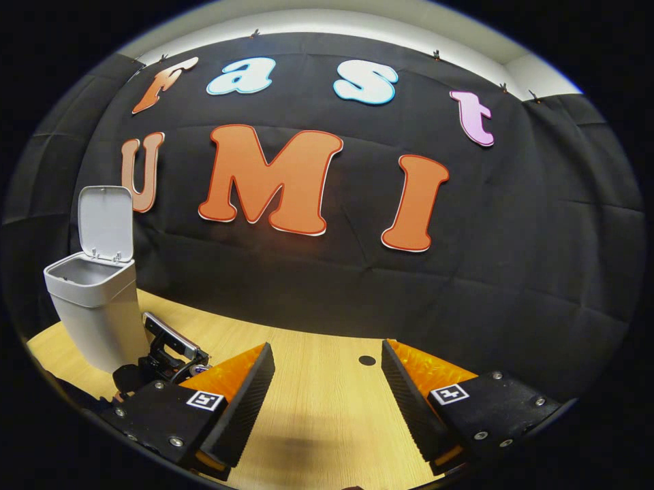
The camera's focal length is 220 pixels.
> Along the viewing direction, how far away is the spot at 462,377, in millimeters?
75mm.
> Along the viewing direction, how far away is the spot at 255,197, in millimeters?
504mm.
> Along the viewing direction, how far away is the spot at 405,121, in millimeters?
461mm.
